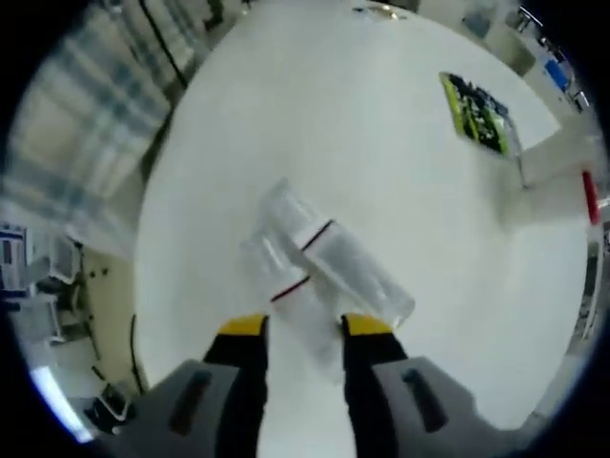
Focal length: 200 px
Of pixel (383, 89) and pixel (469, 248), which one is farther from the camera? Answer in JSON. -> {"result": "pixel (383, 89)"}
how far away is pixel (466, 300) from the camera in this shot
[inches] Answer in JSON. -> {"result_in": 5.0}
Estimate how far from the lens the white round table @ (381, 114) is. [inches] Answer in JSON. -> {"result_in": 6.0}
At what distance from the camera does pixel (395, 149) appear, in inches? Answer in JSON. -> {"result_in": 5.8}
